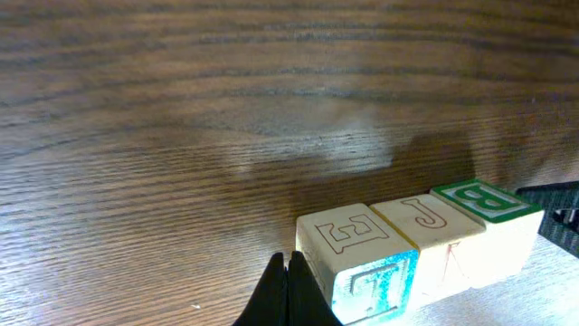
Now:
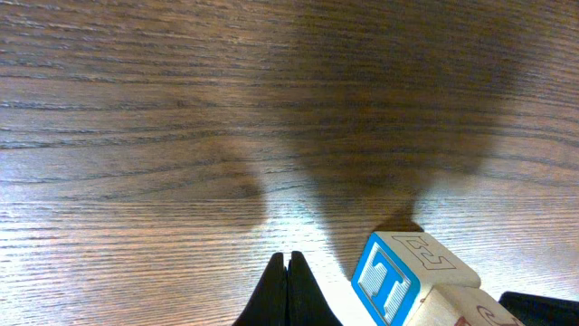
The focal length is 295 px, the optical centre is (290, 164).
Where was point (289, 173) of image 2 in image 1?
[51, 124]
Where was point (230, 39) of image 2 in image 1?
out of view
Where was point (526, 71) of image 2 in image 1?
out of view
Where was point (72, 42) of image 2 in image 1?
out of view
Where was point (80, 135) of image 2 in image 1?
out of view
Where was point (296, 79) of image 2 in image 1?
out of view
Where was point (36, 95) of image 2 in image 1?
out of view
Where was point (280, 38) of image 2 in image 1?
out of view
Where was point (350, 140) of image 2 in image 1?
[130, 67]
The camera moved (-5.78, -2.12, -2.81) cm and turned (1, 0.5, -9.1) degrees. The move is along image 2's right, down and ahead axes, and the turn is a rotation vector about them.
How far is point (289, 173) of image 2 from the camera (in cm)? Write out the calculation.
In image 1: (51, 124)
Lens distortion: small
Without the rotation = (51, 124) rotated by (-1, -0.5, 9.1) degrees = (57, 91)
Parallax in x = 57 - 289 = -232 px
Pixels from centre = 57 - 290 = -233 px
Depth = (focal length · move right - pixels from centre · move ahead) / parallax = (295 · (-5.78) - (-233) · (-2.81)) / (-232) = (-1705.1 - 654.73) / (-232) = -2359.83 / (-232) = 10.2 cm
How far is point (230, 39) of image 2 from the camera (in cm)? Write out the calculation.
In image 1: out of view, so can't triangulate
Estimated depth ≈ 7.8 cm
